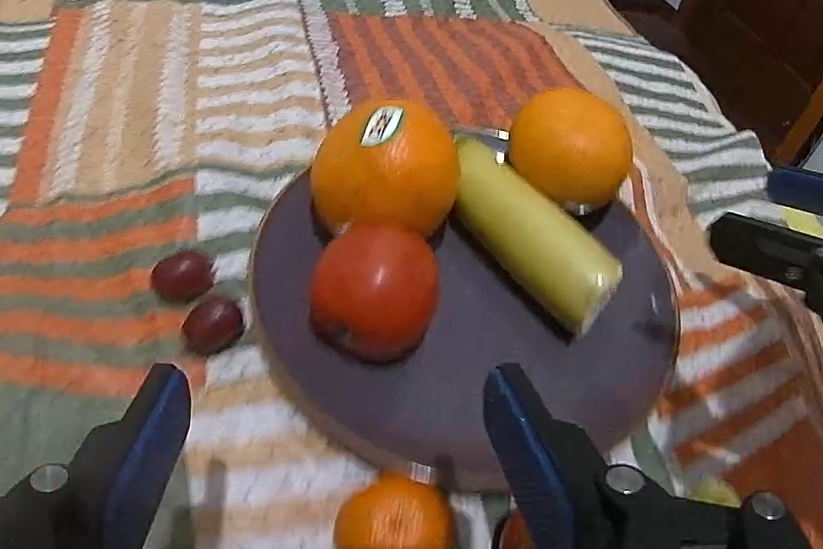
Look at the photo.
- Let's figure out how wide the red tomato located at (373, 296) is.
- Probably around 0.05 m.
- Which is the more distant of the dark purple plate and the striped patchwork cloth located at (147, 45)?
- The striped patchwork cloth is further away.
